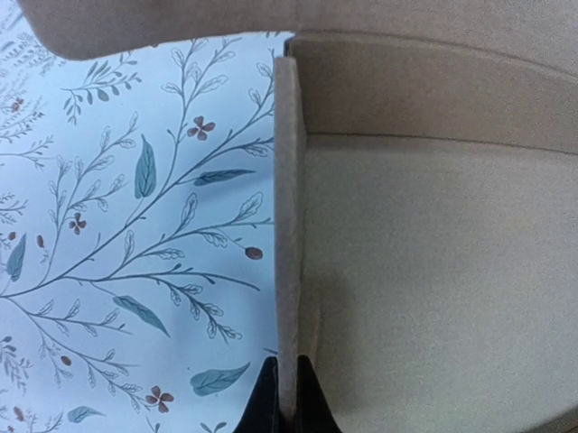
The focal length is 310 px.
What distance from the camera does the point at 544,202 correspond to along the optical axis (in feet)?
0.405

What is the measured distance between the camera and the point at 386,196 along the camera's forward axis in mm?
127

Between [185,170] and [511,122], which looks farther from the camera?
[185,170]

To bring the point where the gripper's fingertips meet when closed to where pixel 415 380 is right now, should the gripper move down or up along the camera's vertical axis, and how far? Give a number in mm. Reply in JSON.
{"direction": "down", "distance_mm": 24}

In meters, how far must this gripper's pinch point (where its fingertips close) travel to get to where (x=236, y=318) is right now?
0.047

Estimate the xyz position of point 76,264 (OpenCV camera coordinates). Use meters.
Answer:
(-0.115, 0.029, 0.140)

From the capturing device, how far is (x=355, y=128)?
122mm

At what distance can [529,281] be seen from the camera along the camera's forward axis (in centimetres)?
11.9

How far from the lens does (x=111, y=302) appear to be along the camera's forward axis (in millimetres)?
136

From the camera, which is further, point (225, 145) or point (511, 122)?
point (225, 145)

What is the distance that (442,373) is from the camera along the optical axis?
117mm

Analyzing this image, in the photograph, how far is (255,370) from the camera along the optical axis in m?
0.129

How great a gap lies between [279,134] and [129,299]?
118mm

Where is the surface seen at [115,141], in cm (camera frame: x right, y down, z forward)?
(-9.6, -4.0, 15.2)

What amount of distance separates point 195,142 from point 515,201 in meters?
0.165

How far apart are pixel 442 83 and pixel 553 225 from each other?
10.8cm

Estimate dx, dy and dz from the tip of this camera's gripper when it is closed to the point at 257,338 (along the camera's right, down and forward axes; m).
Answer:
(-0.013, 0.005, 0.039)

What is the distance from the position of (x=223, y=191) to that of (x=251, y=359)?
80 millimetres

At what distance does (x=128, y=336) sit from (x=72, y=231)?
0.067 metres

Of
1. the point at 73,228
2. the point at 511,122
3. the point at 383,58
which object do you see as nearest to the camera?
the point at 383,58

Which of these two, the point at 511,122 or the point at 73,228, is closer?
the point at 511,122

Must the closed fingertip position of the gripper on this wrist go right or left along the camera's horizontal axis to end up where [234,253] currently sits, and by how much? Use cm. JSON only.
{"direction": "left", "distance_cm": 2.4}

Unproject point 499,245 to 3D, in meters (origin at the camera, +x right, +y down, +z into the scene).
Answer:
(0.102, 0.016, 0.122)

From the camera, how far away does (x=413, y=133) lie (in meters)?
0.124

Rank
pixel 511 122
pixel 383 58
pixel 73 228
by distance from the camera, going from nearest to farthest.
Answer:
1. pixel 383 58
2. pixel 511 122
3. pixel 73 228

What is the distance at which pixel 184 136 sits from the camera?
5.90 inches

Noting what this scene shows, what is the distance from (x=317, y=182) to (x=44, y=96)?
7.92 inches
